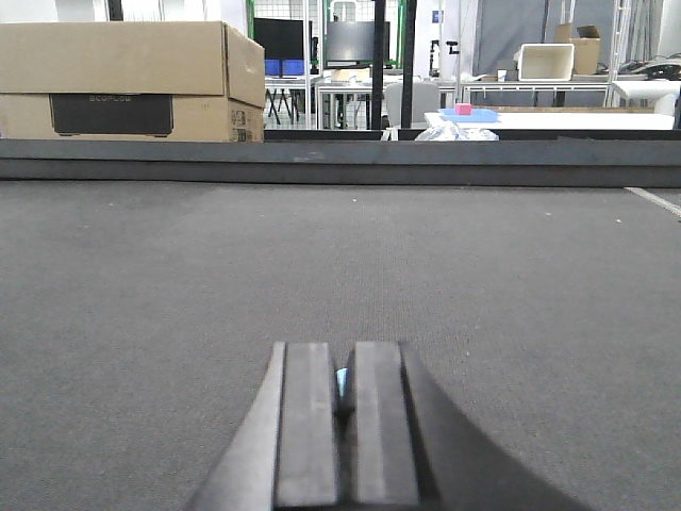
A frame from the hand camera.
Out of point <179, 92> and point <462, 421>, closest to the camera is point <462, 421>.
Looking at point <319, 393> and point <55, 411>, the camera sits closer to point <319, 393>.
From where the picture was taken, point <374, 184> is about 96.5 cm away.
